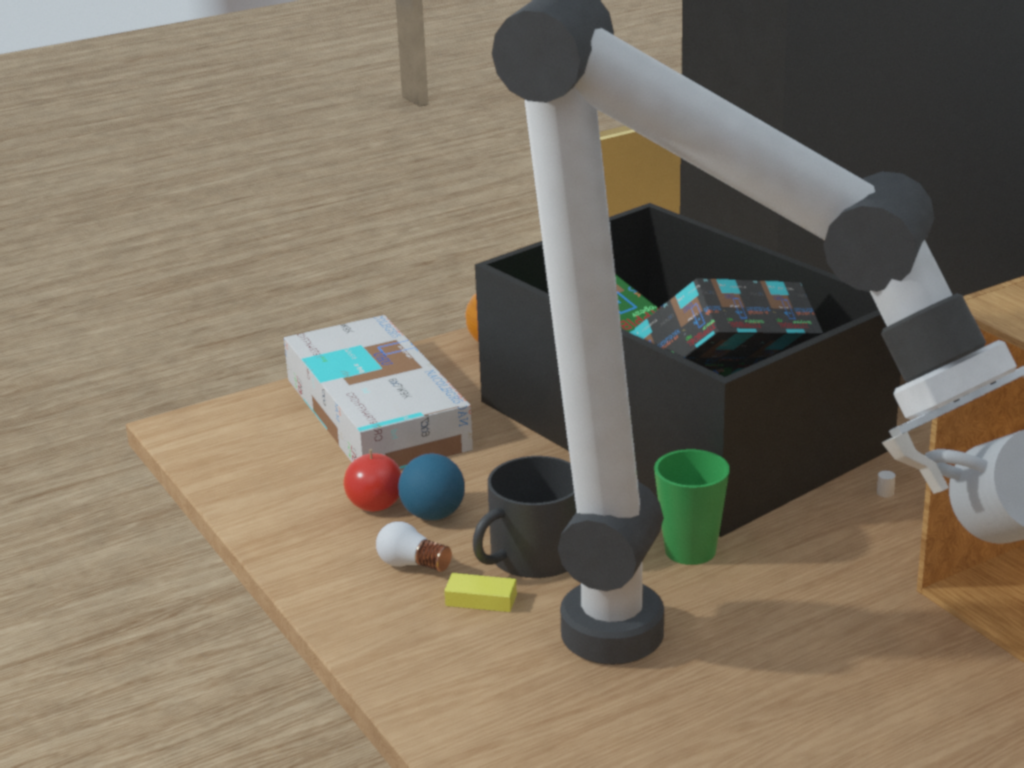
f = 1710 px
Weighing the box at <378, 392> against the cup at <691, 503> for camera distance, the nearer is the cup.
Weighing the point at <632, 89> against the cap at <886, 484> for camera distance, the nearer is the point at <632, 89>.
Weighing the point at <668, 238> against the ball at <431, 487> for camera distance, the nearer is the ball at <431, 487>.
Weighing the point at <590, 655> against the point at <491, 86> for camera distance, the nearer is the point at <590, 655>.
